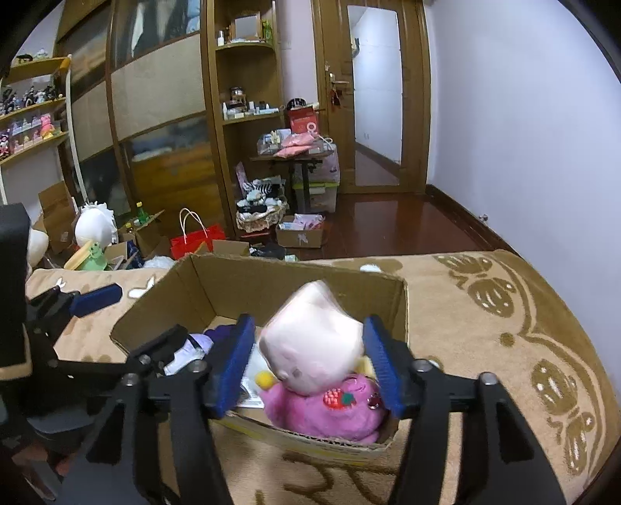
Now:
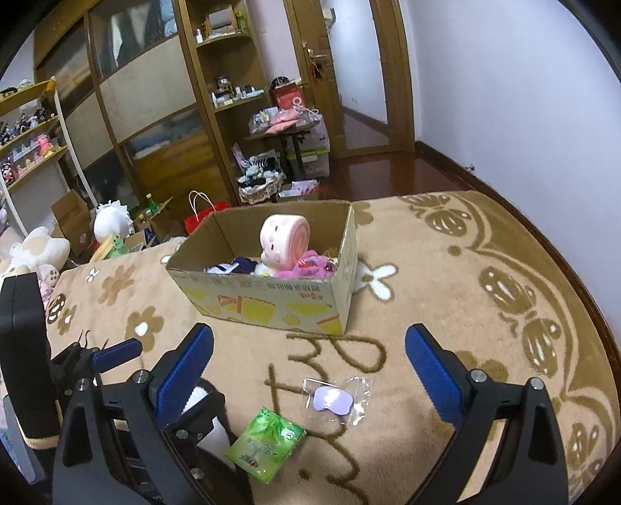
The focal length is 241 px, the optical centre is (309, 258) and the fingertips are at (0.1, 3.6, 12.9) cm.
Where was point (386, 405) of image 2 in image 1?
out of view
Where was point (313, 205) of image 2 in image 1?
[345, 273]
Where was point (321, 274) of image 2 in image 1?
[362, 416]
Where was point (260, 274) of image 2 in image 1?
[255, 376]
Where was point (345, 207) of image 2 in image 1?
[395, 284]
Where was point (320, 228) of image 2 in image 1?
[352, 306]
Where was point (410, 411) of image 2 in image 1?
out of view
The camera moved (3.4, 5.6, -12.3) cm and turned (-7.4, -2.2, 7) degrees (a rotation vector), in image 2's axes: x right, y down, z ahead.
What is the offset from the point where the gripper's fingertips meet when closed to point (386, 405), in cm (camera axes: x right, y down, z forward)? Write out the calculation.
Match in image 1: out of view, so can't triangulate
Depth ~ 21.4 cm
Right of the camera ~ 8.3 cm
Down from the camera ~ 15.9 cm
Offset = (right, down, depth) - fingertips = (8.3, 15.9, 21.4) - (0.1, 3.6, 12.9) = (8.2, 12.3, 8.5) cm
Between the fingers? no
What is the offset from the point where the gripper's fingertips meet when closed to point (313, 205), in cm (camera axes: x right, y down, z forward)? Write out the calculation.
Match in image 1: (345, 273)
Lens distortion: small
With the camera's turn undone = (345, 273) rotated by (7.4, 2.2, -7) degrees = (354, 237)
Shift in x = 354 - 313 = 41 px
Pixels from centre = 354 - 309 = 45 px
Depth = (focal length * move right - pixels from centre * move ahead) / shift = (241 * 3.4 - 45 * (-12.3)) / 41 = (819.4 - (-553.5)) / 41 = 1372.9 / 41 = 33.5 cm
Right of the camera ~ 0.6 cm
Down from the camera ~ -7.5 cm
Offset = (right, down, depth) - fingertips = (0.6, -7.5, 33.5) - (0.1, 3.6, 12.9) = (0.5, -11.1, 20.6) cm
Between the fingers? no
